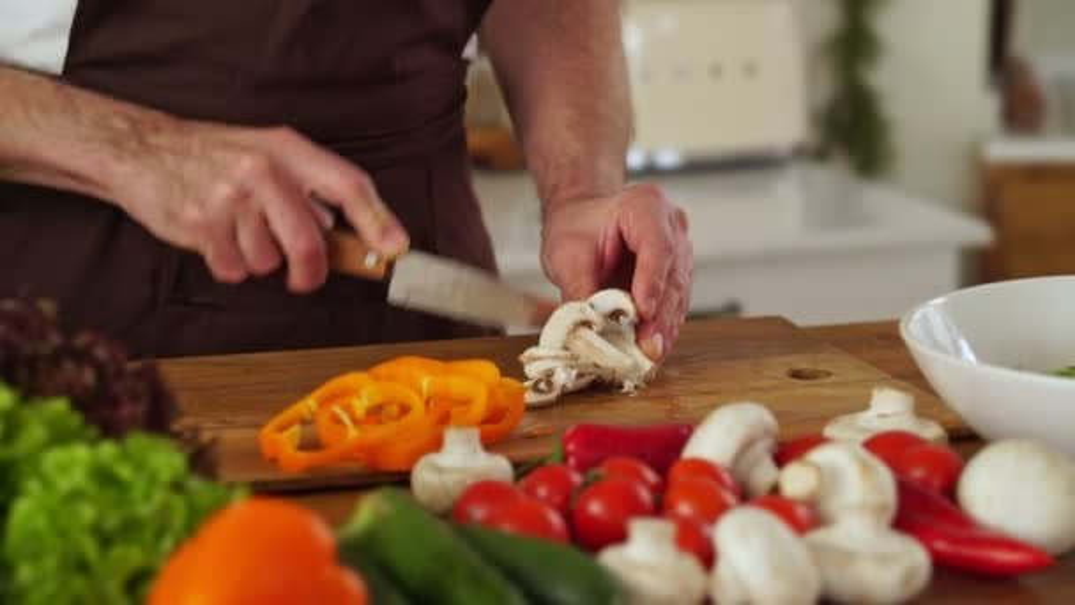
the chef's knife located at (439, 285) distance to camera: 160.3cm.
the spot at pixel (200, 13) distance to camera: 169.7cm.
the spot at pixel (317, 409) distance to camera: 145.7cm.
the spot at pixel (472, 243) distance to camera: 187.4cm.
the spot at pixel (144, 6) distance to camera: 169.2cm.
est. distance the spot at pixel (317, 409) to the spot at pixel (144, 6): 37.0cm.
